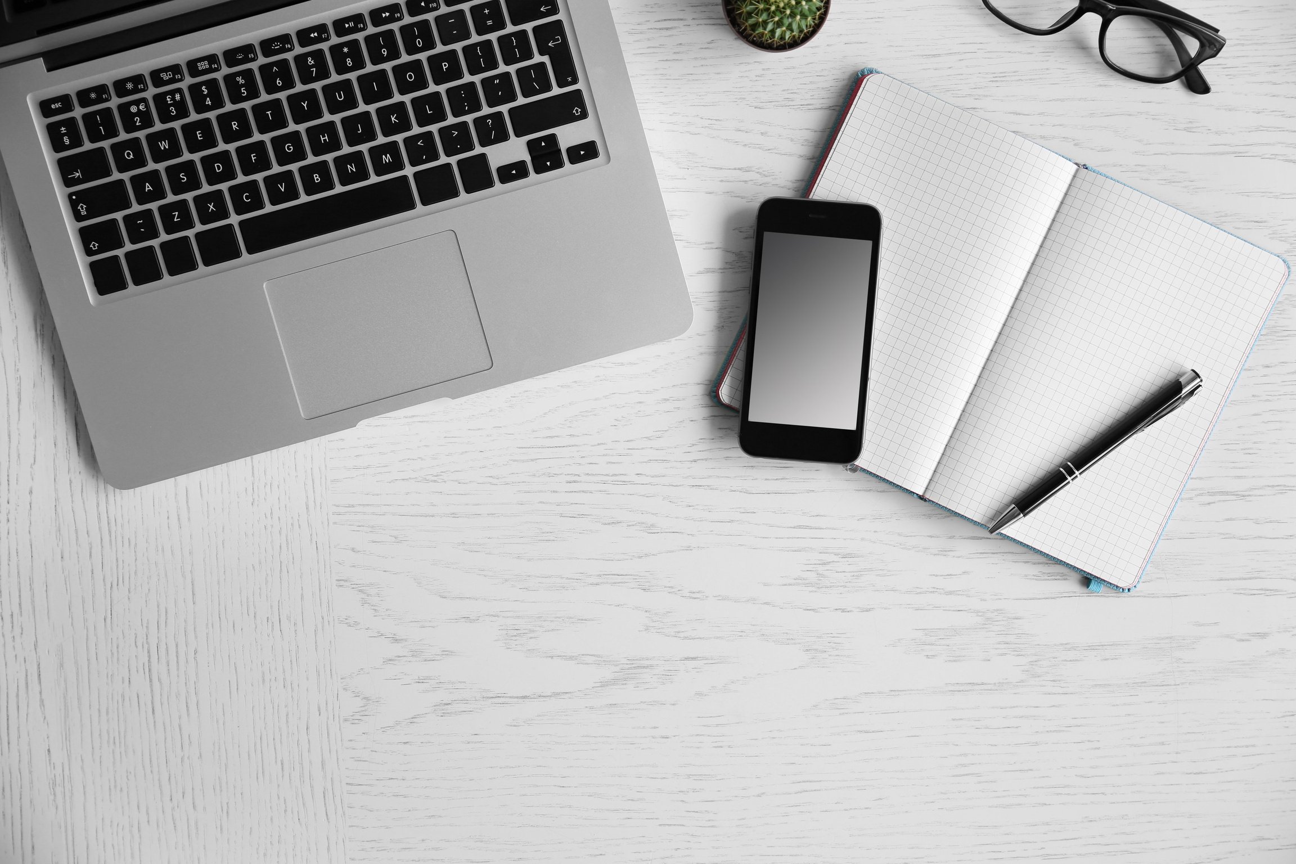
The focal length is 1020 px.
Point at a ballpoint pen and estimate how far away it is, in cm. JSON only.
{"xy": [1102, 447], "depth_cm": 49.6}
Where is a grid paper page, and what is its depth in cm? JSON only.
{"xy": [935, 257], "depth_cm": 50.5}
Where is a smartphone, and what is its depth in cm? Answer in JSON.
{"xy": [809, 331], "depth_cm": 49.9}
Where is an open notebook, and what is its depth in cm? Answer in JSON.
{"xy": [1032, 323], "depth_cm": 50.4}
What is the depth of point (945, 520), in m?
0.519
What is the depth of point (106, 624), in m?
0.512
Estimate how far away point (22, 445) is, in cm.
50.8
